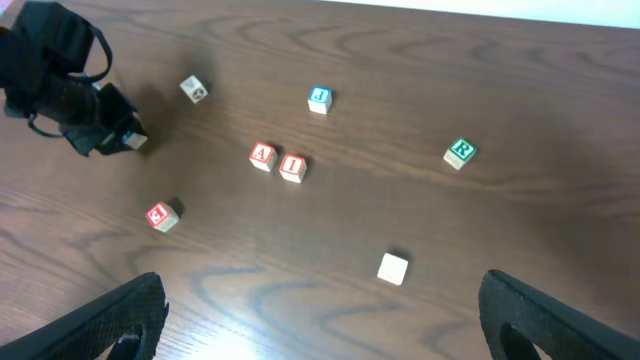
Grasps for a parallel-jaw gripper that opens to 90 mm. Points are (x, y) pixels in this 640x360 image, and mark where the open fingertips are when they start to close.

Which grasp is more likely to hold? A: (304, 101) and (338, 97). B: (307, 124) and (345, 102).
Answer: A

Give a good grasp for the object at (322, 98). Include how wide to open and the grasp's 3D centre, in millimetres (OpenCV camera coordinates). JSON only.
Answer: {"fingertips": [[307, 99], [335, 108]], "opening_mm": 52, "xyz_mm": [8, -126, 548]}

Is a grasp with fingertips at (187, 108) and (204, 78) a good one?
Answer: Yes

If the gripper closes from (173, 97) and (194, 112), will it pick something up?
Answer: No

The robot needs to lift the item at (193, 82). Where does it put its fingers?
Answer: [[185, 101], [207, 85]]

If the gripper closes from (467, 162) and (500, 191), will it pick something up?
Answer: No

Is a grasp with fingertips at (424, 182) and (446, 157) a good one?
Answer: No

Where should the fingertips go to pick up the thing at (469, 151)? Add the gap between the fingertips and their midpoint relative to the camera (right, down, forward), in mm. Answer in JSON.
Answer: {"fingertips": [[445, 176], [466, 137]], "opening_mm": 74, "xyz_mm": [209, -33, 486]}

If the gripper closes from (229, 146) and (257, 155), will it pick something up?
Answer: No

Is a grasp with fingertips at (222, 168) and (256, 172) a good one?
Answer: No

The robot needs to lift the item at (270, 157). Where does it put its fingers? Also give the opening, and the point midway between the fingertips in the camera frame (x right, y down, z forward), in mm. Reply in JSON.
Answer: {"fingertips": [[256, 181], [268, 138]], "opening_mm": 78, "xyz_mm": [-87, -30, 521]}

